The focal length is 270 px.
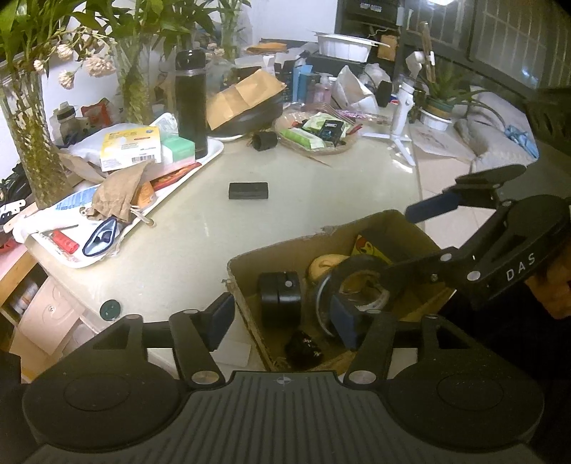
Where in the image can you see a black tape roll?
(357, 271)

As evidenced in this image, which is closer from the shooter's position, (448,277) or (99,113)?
(448,277)

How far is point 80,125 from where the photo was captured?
0.61 m

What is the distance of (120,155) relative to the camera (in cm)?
36.4

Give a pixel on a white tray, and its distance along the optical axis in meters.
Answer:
[200,164], 0.488 meters

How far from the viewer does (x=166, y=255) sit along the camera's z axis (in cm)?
34.8

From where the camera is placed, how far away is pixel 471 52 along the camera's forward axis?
4.317ft

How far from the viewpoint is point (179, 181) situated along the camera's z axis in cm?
44.4

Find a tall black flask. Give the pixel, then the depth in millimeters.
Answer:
[191, 104], 460 millimeters

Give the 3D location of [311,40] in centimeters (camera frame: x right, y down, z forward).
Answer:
(15.9, -113.6, 120.7)

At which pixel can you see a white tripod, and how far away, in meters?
(398, 118), 0.627 meters

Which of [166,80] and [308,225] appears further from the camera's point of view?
[166,80]

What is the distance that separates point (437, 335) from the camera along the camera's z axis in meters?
0.08

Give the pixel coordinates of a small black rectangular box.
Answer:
(248, 190)

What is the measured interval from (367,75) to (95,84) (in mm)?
1159

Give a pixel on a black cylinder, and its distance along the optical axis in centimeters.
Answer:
(279, 298), 24.6 centimeters

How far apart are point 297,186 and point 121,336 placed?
445 mm

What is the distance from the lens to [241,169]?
1.724 ft

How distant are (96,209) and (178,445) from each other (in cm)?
36.8

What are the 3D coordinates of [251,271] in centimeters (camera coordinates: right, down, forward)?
(-3.3, 3.4, 27.3)

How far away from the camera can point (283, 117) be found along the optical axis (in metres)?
0.69

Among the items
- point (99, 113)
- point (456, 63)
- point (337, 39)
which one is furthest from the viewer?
point (456, 63)

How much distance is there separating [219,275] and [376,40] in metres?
1.56
